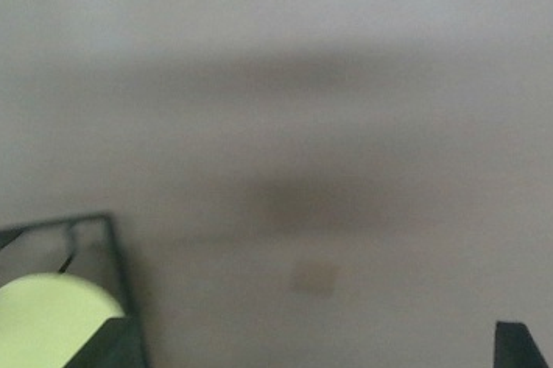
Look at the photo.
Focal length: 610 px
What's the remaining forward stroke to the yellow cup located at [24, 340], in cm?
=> 13 centimetres.
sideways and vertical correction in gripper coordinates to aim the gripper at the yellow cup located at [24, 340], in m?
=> Left 0.16 metres, down 0.07 metres.
